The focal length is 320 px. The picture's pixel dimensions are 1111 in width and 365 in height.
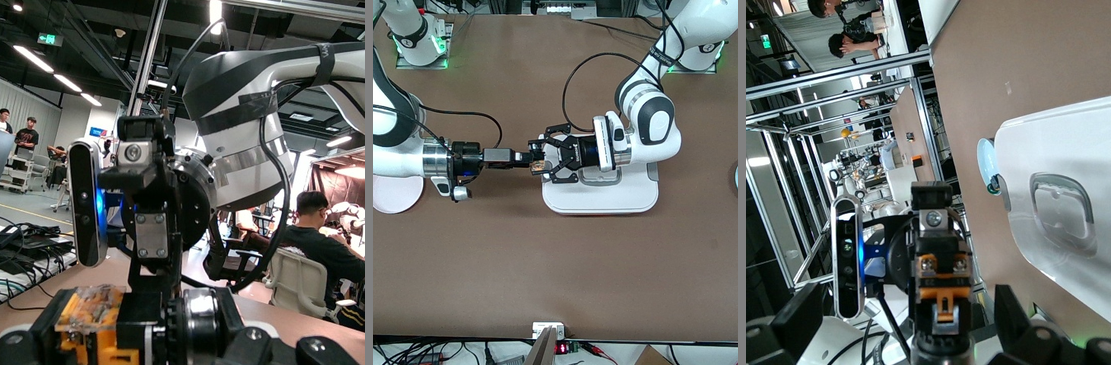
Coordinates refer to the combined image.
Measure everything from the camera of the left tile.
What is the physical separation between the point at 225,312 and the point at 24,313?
2.581 ft

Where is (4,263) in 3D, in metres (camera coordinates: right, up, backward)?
(-0.560, -0.254, -0.970)

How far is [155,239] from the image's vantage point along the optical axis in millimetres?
187

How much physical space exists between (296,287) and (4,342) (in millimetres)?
2283

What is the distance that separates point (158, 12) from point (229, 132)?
3.917 ft

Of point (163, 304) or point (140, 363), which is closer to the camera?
point (140, 363)

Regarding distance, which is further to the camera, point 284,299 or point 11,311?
point 284,299

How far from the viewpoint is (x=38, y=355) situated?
0.104m

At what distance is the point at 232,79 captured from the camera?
30.7 cm

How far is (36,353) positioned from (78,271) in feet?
3.651

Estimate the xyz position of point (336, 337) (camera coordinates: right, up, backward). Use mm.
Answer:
(541, -545, -1149)

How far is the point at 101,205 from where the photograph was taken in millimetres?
187

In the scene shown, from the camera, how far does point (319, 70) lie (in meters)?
0.336

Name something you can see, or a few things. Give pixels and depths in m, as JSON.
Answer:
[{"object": "switch", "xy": [94, 325], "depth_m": 0.116}]

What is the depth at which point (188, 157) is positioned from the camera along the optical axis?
0.271 metres

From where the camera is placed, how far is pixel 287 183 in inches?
11.86

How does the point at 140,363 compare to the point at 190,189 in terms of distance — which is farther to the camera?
the point at 190,189

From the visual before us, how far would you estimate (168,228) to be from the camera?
0.190m
